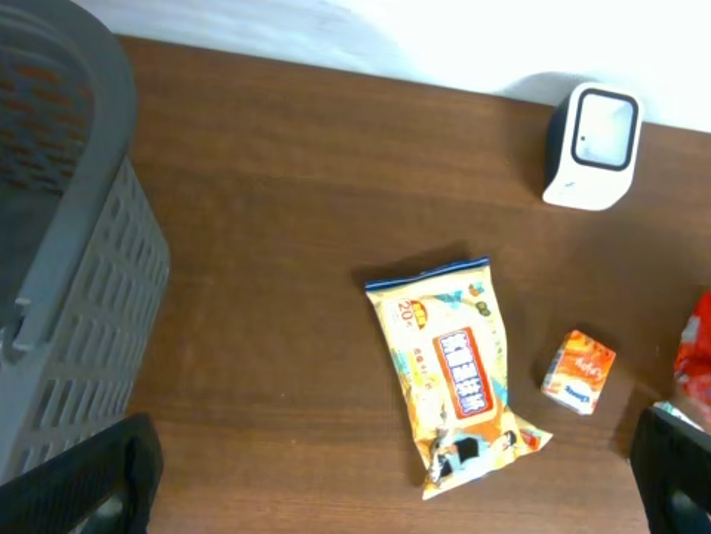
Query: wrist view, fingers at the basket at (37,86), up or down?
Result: Up
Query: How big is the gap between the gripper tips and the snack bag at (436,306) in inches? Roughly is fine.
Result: 16 in
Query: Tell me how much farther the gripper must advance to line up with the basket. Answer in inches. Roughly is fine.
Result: 10 in
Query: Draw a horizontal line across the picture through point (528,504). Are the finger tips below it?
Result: No
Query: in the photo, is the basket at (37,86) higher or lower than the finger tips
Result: Higher
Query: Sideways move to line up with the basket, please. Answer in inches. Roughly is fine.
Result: Left: 9 in
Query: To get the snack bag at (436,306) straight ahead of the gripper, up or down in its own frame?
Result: Down
